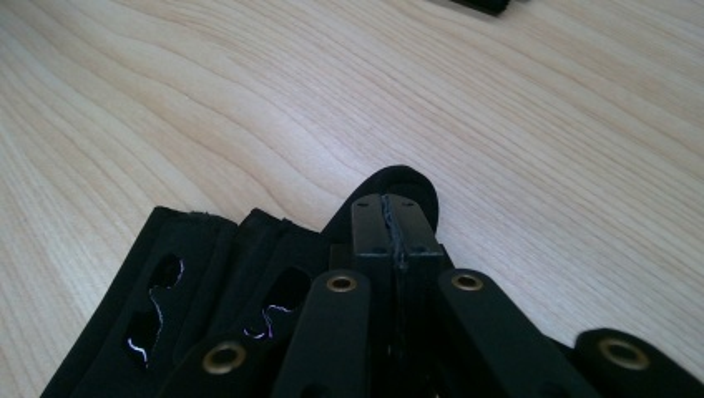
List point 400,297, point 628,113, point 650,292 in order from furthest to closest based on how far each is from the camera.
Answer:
point 628,113 > point 650,292 > point 400,297

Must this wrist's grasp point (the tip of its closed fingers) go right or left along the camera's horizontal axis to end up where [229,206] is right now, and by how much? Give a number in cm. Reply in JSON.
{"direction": "left", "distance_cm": 5.2}

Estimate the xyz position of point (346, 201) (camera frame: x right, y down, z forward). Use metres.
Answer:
(-0.002, 0.001, 0.124)

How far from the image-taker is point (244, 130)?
0.467ft

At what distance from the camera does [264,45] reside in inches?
6.37

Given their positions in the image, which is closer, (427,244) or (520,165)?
(427,244)

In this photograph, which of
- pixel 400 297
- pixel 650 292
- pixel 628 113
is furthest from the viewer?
pixel 628 113

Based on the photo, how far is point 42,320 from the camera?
0.11m

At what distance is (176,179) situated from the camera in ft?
0.44

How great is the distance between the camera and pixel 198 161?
137mm

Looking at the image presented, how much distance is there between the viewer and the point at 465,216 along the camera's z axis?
123 millimetres

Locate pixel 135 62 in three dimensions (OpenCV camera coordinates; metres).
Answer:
(-0.097, -0.061, 0.161)

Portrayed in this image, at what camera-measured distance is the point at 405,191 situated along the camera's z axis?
0.11 meters

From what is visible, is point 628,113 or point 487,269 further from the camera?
point 628,113

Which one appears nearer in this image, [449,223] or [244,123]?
[449,223]

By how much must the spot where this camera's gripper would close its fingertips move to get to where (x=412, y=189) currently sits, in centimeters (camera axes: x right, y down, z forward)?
(1.0, -0.9, -0.2)

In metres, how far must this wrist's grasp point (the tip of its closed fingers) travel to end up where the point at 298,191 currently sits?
0.03

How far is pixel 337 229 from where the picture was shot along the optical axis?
0.10 metres

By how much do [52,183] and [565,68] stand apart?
0.21 meters

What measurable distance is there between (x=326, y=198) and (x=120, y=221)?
7.4 cm

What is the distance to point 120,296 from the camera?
0.369 feet

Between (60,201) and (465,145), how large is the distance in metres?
0.15

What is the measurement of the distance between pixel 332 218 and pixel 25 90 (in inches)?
6.01

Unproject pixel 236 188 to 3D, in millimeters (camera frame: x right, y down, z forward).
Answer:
(-42, -4, 131)

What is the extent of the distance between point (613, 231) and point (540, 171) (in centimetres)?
3.0

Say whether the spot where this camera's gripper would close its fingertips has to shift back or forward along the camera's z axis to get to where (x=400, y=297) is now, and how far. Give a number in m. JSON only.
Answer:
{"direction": "back", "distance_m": 0.038}
